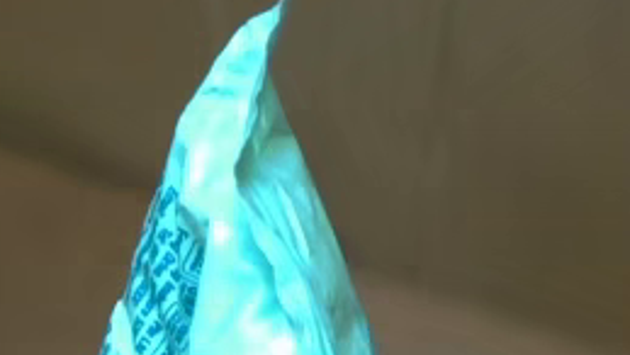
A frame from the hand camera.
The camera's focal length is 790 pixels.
**Question:** The point at column 497, row 307 further away than the point at column 446, row 47?
**Answer:** yes

**Question:** Pick the nearer of the point at column 356, row 108 and the point at column 582, row 110.
**Answer:** the point at column 582, row 110

**Question:** Tell me how far into the scene the point at column 237, row 232 sits, measured from the camera. [meters]
**Answer:** ~0.082 meters

**Question:** Tell me by how much the point at column 585, row 336 is farther from the camera than the point at column 482, row 32. [meters]
**Answer:** ~0.110 meters

**Question:** How much is the distance from the point at column 356, row 108 to the point at column 482, row 32? [meters]
**Answer:** ~0.096 meters

**Question:** Measure the straight-line distance from the point at column 237, row 232 to the point at column 582, row 110. [meters]
**Answer:** ~0.354 meters

